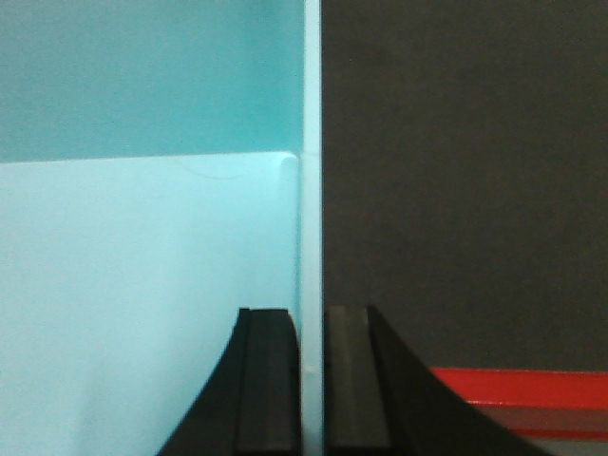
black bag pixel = black bag not found
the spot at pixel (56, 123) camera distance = 23 cm
